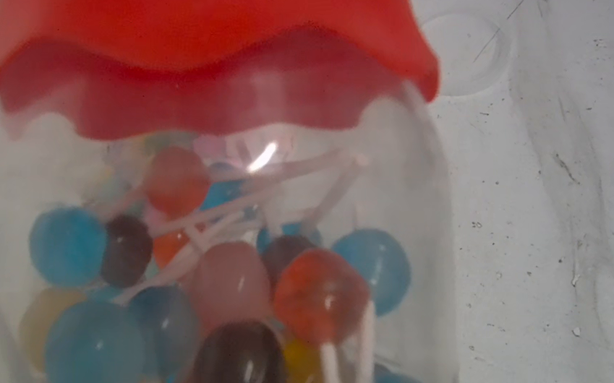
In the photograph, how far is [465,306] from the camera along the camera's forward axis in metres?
0.30

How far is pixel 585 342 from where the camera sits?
28.4 centimetres

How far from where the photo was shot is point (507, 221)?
12.27 inches

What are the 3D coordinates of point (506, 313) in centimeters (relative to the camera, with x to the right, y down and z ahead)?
(10.4, 6.2, 29.4)

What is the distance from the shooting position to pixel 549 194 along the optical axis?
0.31 m

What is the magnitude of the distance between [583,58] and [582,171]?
7.3 cm

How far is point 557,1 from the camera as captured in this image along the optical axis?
0.36 meters

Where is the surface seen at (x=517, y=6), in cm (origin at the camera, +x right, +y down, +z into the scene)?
(13.7, -11.9, 36.1)

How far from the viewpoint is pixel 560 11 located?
1.159ft

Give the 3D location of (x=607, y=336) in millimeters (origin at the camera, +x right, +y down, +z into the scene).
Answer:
(148, 68, 284)

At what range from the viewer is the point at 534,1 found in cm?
35.9

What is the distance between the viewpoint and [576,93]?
33.2 cm

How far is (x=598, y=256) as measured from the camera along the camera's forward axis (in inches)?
11.74
